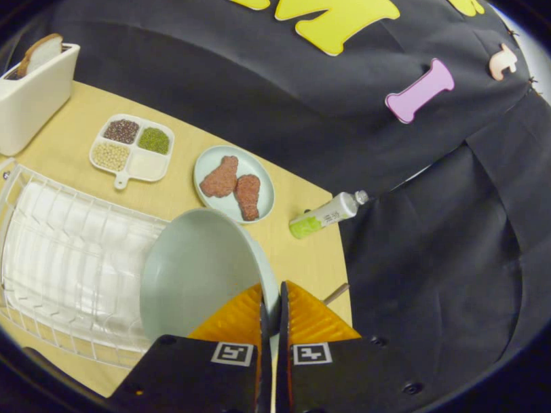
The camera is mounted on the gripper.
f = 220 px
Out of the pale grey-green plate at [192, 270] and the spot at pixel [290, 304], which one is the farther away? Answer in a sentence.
That would be the pale grey-green plate at [192, 270].
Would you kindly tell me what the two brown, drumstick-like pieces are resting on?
They are resting on a pale oval plate.
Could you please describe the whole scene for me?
A gripper with orange-yellow fingers is over a light wood-coloured table set with kitchen items, including a white rack, a toaster-like white box with bread, a plate of brown food pieces, a divided tray and a white and green bottle. A pale green round dish is at the gripper's fingers. Dark fabric hangs behind the table, with colourful cut-out shapes on it.
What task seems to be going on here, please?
Handling a pale green dish beside a rack
